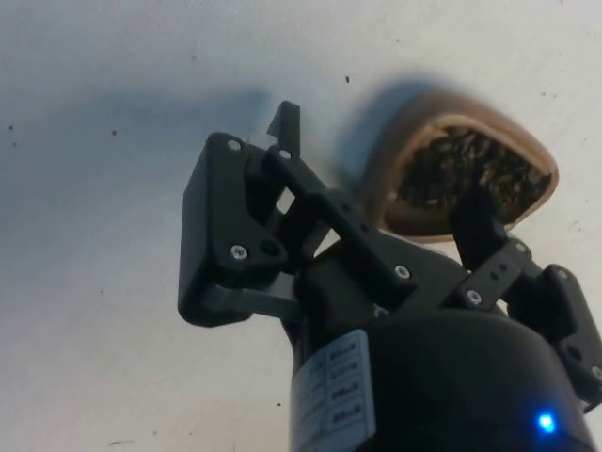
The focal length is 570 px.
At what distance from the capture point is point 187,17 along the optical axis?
0.704 feet

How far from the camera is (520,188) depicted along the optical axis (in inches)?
10.84

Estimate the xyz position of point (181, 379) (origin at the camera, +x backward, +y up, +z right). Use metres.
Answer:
(-0.359, -0.089, -0.076)

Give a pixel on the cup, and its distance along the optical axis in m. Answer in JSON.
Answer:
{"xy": [461, 175], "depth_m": 0.269}

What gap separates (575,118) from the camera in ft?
0.90

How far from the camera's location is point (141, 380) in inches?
13.94

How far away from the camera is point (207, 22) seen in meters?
0.22

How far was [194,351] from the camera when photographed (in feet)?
1.13

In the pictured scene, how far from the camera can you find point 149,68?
0.738 feet

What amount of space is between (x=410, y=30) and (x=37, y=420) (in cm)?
31.8

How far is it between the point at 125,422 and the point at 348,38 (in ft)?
0.94

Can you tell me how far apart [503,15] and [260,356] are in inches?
9.12

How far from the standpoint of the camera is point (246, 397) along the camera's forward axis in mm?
383

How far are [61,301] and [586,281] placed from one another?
0.31 metres

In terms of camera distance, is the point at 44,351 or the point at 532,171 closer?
the point at 532,171

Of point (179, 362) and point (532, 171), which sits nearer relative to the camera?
point (532, 171)

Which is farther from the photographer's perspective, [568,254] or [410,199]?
[568,254]

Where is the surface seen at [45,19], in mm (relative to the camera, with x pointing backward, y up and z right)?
(-207, 78, -92)
